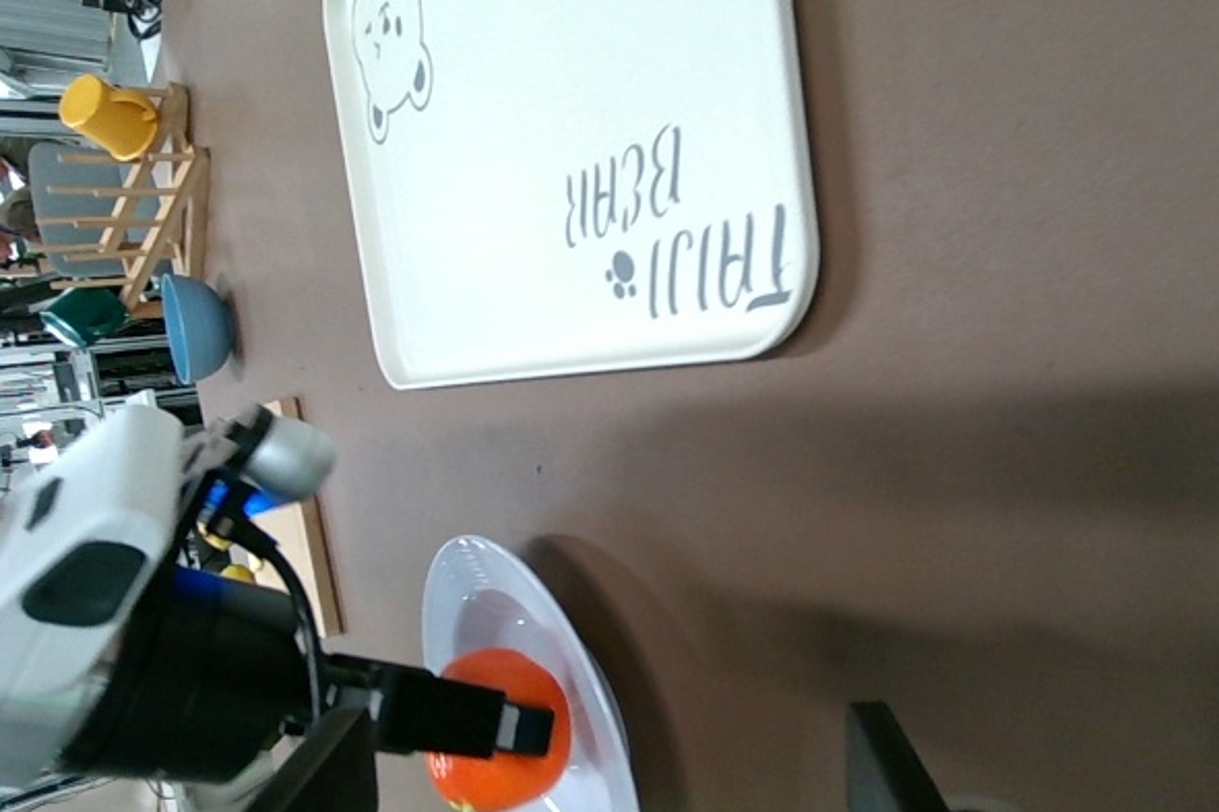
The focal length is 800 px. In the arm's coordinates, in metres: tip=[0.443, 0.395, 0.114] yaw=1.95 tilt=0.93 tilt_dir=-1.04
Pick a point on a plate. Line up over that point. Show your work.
Plate: at (589, 794)
Spot straight below the gripper: (942, 570)
Error right in the image ~ -0.176 m
Error up in the image ~ -0.177 m
Image right, in the arm's axes = (cos(yaw), sin(yaw)) = (cos(1.95), sin(1.95)) = (-0.370, 0.929)
Image up, in the arm's axes = (-sin(yaw), cos(yaw)) = (-0.929, -0.370)
Move = error right * image right + error up * image up = -0.176 * (-0.370, 0.929) + (-0.177) * (-0.929, -0.370) = (0.230, -0.098) m
Target = tip + move = (0.443, 0.395) + (0.230, -0.098) = (0.673, 0.297) m
Length of the move = sqrt(0.230**2 + (-0.098)**2) = 0.250 m
Already lined up (within 0.02 m)? 0.250 >= 0.02, so no
